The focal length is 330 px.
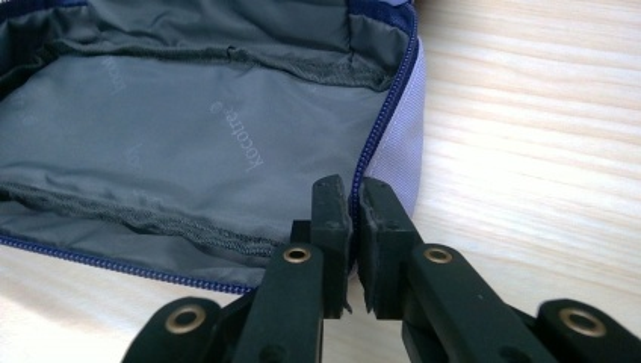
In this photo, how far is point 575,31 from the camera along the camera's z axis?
16.7 cm

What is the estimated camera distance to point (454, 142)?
149 mm

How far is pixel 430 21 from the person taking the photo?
0.181m

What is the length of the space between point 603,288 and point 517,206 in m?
0.039

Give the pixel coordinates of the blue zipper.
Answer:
(383,114)

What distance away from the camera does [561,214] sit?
0.428ft

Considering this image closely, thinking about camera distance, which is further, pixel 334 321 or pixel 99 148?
pixel 99 148

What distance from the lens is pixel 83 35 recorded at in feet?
0.679

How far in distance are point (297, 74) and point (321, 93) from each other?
18mm

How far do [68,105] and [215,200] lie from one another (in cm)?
11.7

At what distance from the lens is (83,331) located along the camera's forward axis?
132 millimetres

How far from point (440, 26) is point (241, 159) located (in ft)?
0.425

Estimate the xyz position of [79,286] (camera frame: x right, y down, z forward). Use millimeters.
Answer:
(-103, 45, 140)

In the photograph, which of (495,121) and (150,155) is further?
(150,155)

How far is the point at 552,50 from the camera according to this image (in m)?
0.164

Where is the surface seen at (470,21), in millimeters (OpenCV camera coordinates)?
(82, -87, 178)

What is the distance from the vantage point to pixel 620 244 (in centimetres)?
12.3
